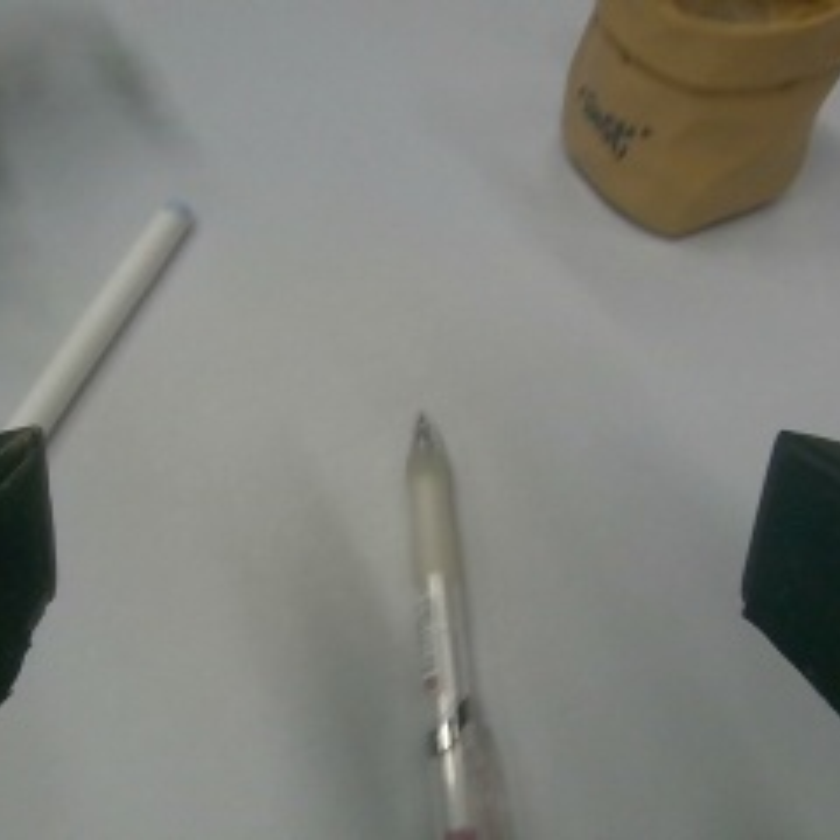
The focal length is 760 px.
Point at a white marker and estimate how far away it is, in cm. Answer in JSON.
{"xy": [103, 316], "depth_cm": 26.2}
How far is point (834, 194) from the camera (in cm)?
27.0
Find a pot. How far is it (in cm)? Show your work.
Pixel: (701, 106)
Opposite edges: (565, 119), (813, 119)
Apparent size = 813 − 565 = 248 px
True size ≈ 7.8 cm
Distance = focal length × true size ÷ apparent size = 760 × 7.8 ÷ 248 = 23.9 cm
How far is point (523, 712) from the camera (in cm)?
18.4
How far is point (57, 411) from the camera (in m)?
0.25
